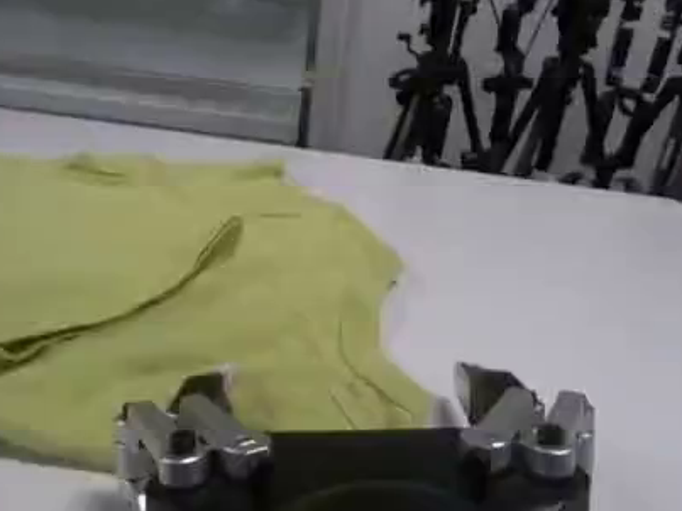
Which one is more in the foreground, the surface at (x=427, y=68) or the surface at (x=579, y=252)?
The surface at (x=579, y=252).
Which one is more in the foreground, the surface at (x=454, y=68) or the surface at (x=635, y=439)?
The surface at (x=635, y=439).
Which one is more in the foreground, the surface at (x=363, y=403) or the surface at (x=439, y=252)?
The surface at (x=363, y=403).
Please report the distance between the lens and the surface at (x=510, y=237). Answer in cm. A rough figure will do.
About 44 cm.
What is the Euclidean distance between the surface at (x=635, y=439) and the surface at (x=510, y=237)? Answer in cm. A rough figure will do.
About 23 cm.
